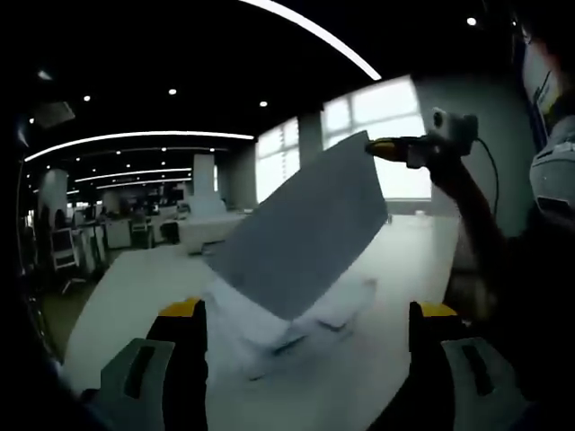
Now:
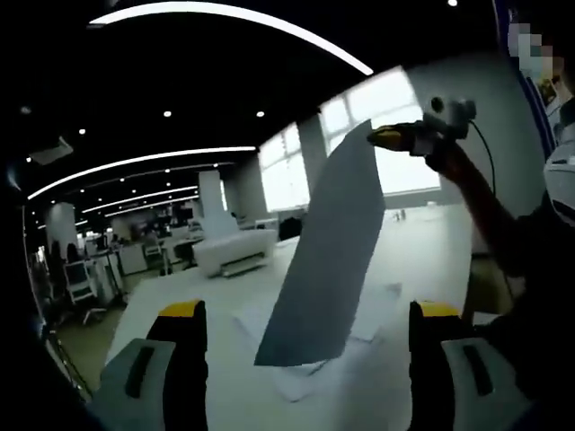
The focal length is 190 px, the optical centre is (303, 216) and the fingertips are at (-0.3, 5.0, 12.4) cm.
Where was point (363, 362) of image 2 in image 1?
[330, 347]
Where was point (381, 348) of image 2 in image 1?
[350, 337]
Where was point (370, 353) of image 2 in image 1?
[338, 339]
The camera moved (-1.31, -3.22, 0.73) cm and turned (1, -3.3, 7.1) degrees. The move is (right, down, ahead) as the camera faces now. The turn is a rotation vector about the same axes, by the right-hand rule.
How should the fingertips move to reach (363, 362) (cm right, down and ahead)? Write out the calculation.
In image 1: (330, 347)
Lens distortion: too large to triangulate
Depth by eye ~ 22.2 cm
Right of the camera ~ 9.4 cm
Down from the camera ~ 23.0 cm
From the fingertips = (right, down, depth) - fingertips = (9.4, 23.0, 22.2) - (-0.3, 5.0, 12.4) = (9.7, 18.0, 9.8) cm
Between the fingers? no
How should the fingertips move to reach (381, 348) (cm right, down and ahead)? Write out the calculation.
In image 1: (350, 337)
Lens distortion: too large to triangulate
Depth by eye ~ 24.2 cm
Right of the camera ~ 13.1 cm
Down from the camera ~ 22.3 cm
From the fingertips = (right, down, depth) - fingertips = (13.1, 22.3, 24.2) - (-0.3, 5.0, 12.4) = (13.4, 17.3, 11.8) cm
Between the fingers? no
